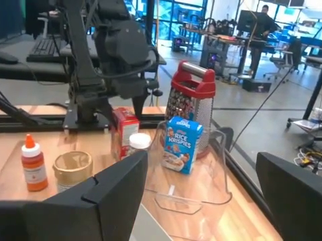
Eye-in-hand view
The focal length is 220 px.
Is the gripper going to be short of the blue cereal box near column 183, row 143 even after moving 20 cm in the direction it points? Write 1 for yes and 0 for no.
1
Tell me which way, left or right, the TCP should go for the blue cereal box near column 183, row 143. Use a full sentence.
Horizontally, the blue cereal box near column 183, row 143 is offset from the gripper to the left.
